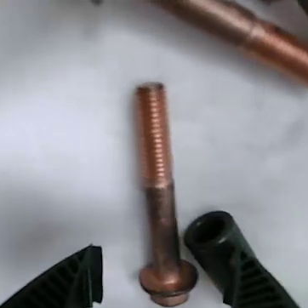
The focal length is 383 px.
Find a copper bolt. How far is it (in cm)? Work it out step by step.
Pixel: (154, 170)
Edge pixels: (162, 85), (168, 307)
Size in pixels = sqrt((168 - 162)**2 + (307 - 85)**2) = 222 px
Real size ~ 7.6 cm
Distance = focal length * real size / size in pixels = 383 * 7.6 / 222 = 13.1 cm
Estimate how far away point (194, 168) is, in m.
0.128
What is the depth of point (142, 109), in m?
0.114
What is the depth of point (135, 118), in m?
0.120
